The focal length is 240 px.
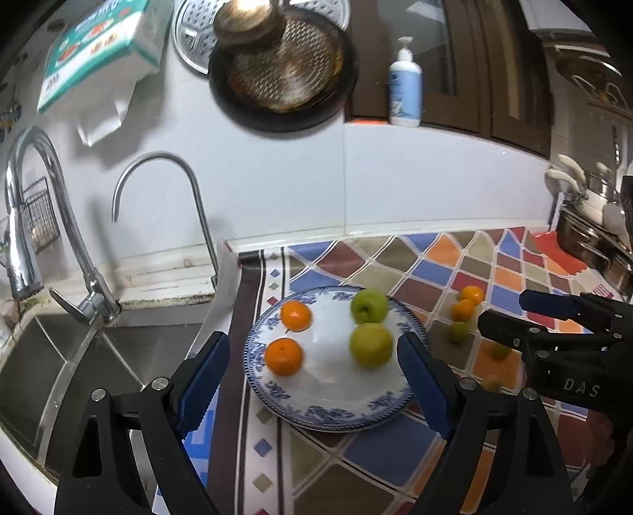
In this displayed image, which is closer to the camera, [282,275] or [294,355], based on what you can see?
[294,355]

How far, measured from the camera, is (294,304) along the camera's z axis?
29.9 centimetres

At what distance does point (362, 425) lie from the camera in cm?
18.3

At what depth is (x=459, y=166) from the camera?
40.0 cm

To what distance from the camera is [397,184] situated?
0.411 m

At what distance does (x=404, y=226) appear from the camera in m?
0.455

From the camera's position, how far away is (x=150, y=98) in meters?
0.260

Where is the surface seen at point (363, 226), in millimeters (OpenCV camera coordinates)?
(94, -80, 447)

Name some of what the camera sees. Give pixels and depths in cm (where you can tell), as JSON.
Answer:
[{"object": "tissue pack", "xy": [99, 48]}, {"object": "blue-and-white plate", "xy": [336, 416], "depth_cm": 19.6}, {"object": "strainer", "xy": [283, 75], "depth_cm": 25.5}, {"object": "soap bottle", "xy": [406, 89], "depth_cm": 32.1}, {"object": "steel sink", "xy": [71, 357]}]

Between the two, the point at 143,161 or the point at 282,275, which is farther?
the point at 282,275

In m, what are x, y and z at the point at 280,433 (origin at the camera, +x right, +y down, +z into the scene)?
(-0.031, 0.156, 0.192)

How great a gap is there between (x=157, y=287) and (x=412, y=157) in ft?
1.797

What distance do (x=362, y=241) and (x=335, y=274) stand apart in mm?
78

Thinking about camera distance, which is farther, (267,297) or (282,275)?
(282,275)

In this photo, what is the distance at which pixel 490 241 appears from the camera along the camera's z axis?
17.73 inches

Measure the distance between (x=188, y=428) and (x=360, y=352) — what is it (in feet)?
0.634

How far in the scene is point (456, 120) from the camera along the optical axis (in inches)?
15.98

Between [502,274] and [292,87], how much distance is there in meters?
0.497
